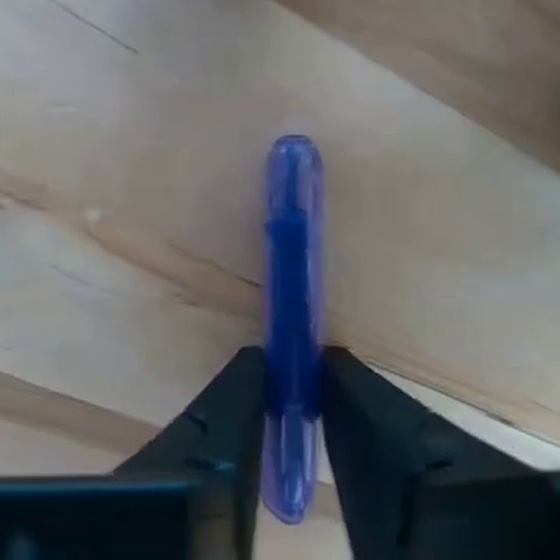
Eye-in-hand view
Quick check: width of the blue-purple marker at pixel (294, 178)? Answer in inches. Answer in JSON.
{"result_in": 0.4}
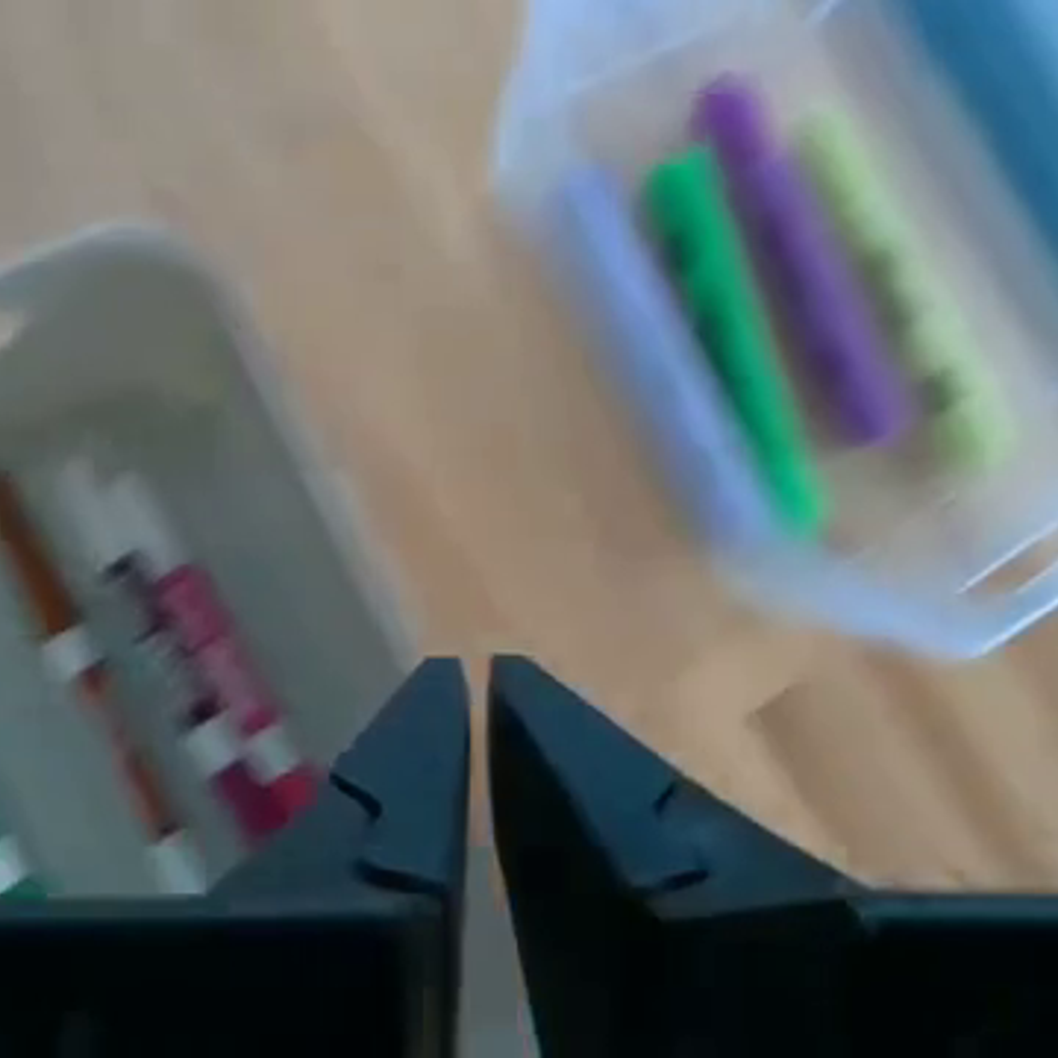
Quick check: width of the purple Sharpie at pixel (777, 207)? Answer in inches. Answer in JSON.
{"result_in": 0.9}
